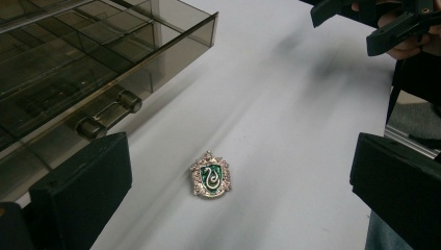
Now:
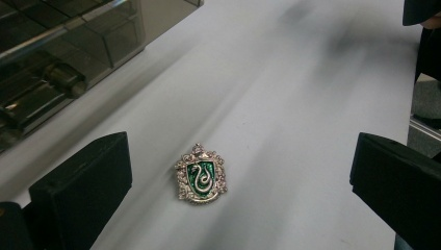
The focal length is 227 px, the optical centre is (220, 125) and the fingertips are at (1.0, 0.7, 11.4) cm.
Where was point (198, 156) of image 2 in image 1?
[209, 160]
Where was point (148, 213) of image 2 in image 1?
[169, 204]
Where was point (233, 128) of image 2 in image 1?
[236, 140]
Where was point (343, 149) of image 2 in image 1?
[327, 157]
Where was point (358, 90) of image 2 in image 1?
[339, 108]
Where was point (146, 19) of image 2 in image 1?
[167, 55]
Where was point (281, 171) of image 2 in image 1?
[275, 174]
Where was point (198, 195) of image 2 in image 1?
[208, 191]
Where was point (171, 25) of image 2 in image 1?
[190, 62]
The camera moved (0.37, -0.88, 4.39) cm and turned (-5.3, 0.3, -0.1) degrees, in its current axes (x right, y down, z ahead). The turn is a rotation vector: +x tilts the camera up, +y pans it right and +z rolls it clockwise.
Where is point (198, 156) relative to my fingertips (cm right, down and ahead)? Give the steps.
Same point in image 1: (209, 160)
Lens distortion: small
With the camera's turn undone = (209, 160) rotated by (5.3, -0.3, 0.1) degrees = (208, 139)
Disparity in y = 139 − 156 = -17 px
Pixels from centre = 139 − 125 = 14 px
Depth = (focal length × move down − pixels from centre × move ahead) ÷ disparity = (227 × (-0.88) − 14 × 4.39) ÷ (-17) = (-199.76 − 61.46) ÷ (-17) = -261.22 ÷ (-17) = 15.4 cm
Right of the camera = (x − centre x) × depth ÷ focal length = (198 − 220) × 15.4 ÷ 227 = -1.5 cm
Down from the camera = (y − centre y) × depth ÷ focal length = (156 − 125) × 15.4 ÷ 227 = 2.1 cm
From the fingertips = (right, down, depth) − fingertips = (-1.5, 2.1, 15.4) − (1.0, 0.7, 11.4) = (-2.5, 1.4, 4.0) cm
If I closed now, would that point be between the fingertips? no
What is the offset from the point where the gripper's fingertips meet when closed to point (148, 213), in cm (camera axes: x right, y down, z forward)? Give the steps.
Same point in image 1: (169, 204)
Lens distortion: small
With the camera's turn undone = (169, 204) rotated by (5.3, -0.3, 0.1) degrees = (169, 181)
Disparity in y = 181 − 213 = -32 px
Pixels from centre = 181 − 125 = 56 px
Depth = (focal length × move down − pixels from centre × move ahead) ÷ disparity = (227 × (-0.88) − 56 × 4.39) ÷ (-32) = (-199.76 − 245.84) ÷ (-32) = -445.6 ÷ (-32) = 13.9 cm
Right of the camera = (x − centre x) × depth ÷ focal length = (148 − 220) × 13.9 ÷ 227 = -4.4 cm
Down from the camera = (y − centre y) × depth ÷ focal length = (213 − 125) × 13.9 ÷ 227 = 5.4 cm
From the fingertips = (right, down, depth) − fingertips = (-4.4, 5.4, 13.9) − (1.0, 0.7, 11.4) = (-5.4, 4.7, 2.5) cm
If I closed now, would that point be between the fingertips? no
